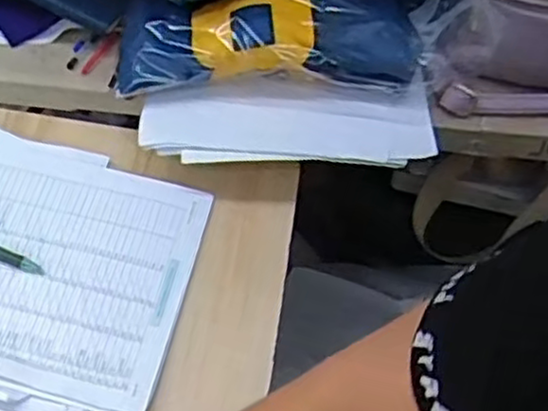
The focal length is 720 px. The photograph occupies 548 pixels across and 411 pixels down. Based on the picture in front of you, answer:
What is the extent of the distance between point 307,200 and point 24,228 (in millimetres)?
484

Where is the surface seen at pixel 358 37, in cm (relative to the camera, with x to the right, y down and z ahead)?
(6.8, -14.1, 62.1)

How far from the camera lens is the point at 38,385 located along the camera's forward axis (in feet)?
1.738

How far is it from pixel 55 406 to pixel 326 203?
56.5 centimetres

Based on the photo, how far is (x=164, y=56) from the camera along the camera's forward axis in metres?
0.615

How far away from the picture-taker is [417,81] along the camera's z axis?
63.0 cm

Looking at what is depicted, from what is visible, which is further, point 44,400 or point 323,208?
point 323,208

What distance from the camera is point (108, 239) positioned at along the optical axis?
2.006 ft

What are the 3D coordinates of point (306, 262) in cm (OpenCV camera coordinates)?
(4.5, 8.7, 110.0)

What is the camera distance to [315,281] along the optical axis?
974mm

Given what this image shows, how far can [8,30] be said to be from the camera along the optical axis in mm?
687

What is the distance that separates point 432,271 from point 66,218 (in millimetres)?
571

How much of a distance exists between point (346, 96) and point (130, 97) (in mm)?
192

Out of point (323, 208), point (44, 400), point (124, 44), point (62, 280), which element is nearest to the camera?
point (44, 400)

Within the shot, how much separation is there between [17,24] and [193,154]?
0.240 m

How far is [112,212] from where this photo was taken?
626 mm

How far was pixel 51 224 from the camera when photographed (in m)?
0.611

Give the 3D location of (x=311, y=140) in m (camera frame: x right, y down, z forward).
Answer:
(0.030, -0.055, 0.618)

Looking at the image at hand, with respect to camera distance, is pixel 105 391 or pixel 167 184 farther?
pixel 167 184

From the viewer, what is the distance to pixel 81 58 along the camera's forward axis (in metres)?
0.683

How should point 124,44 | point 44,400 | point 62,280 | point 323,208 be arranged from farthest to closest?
point 323,208, point 124,44, point 62,280, point 44,400

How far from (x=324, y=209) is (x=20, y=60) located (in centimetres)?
49.8

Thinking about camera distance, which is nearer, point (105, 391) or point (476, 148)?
point (105, 391)
